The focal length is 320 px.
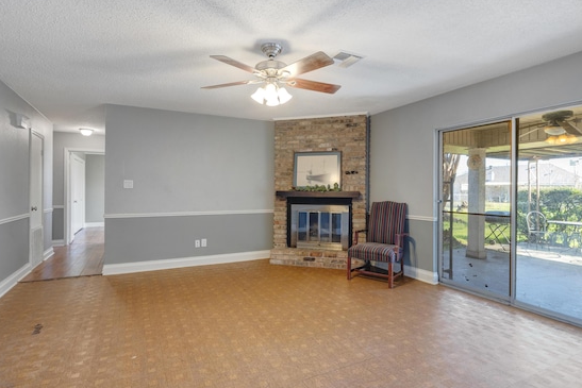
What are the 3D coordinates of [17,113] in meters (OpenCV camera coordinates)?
(-3.44, -1.02, 4.01)

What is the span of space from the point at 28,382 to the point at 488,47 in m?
4.21

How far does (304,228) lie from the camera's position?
18.0ft

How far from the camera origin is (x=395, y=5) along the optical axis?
2.16m

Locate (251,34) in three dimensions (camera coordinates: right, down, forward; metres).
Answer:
(-0.31, -1.25, 2.52)

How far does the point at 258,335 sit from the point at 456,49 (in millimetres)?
2993

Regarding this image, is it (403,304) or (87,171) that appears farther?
(87,171)

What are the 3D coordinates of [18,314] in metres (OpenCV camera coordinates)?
(-2.62, 1.16, 3.03)

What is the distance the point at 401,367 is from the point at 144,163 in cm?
425

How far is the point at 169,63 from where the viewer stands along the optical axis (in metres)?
3.11

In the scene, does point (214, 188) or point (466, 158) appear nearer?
point (466, 158)

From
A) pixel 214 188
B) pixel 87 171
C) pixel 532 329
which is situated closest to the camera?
pixel 532 329

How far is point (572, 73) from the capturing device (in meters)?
2.92

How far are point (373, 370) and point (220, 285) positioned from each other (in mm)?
2387

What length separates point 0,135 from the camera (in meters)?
3.55

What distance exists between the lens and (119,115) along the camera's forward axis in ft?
15.1

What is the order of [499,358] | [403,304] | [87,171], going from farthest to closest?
[87,171] → [403,304] → [499,358]

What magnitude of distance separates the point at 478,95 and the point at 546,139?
854 mm

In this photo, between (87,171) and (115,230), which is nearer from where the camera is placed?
(115,230)

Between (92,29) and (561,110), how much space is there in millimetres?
4147

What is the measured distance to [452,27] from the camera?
8.05 ft

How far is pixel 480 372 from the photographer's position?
215 cm

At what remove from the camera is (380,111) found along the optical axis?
5.02 metres
